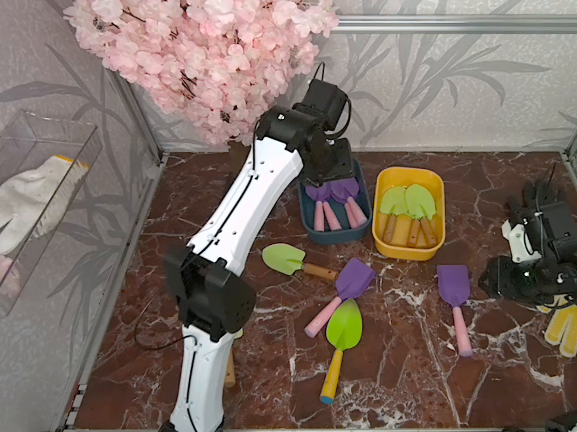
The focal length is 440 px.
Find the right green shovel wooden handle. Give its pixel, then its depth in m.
(425, 198), 1.112 m
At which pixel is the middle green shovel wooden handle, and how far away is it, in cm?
(411, 194), 111.8 cm
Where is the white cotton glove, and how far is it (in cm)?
(32, 199), 71.1 cm
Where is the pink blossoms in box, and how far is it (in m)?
(1, 277), 0.569 m
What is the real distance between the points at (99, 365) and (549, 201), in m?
1.074
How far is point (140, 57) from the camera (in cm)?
69.2
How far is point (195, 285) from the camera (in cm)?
56.7
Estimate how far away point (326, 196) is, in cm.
111.3
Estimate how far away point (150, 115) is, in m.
1.175
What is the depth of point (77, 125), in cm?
88.9
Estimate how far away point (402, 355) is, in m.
0.872
